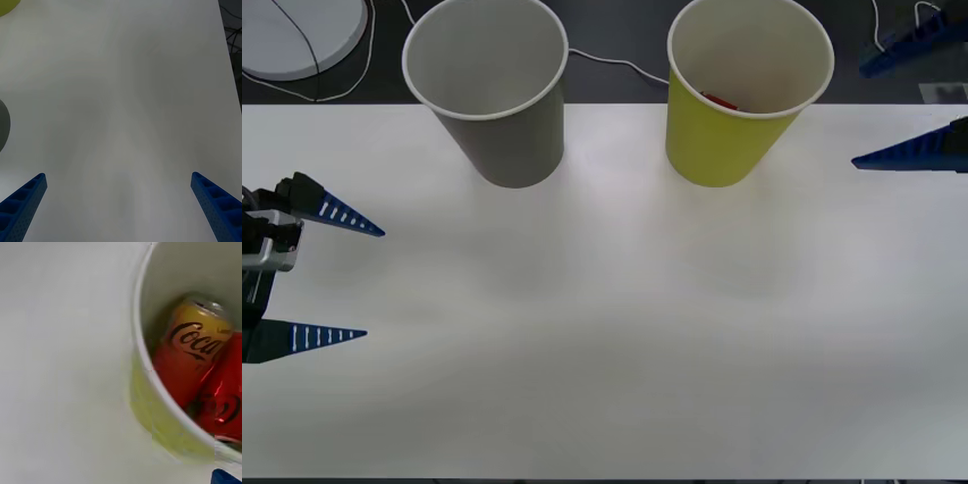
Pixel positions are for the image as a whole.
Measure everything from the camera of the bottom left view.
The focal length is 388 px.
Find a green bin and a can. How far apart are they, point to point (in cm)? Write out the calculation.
Green bin: at (144, 352), depth ≈ 24.1 cm
Can: at (190, 342), depth ≈ 34.9 cm
Gap across the image ≈ 6.4 cm
Depth gap = 34.9 − 24.1 = 10.8 cm
Total distance = √(gap across the image² + depth gap²) = √(6.4² + 10.8²) = 12.6 cm
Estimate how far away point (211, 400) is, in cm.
40.2
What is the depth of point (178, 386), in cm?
38.5
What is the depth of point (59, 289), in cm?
51.7
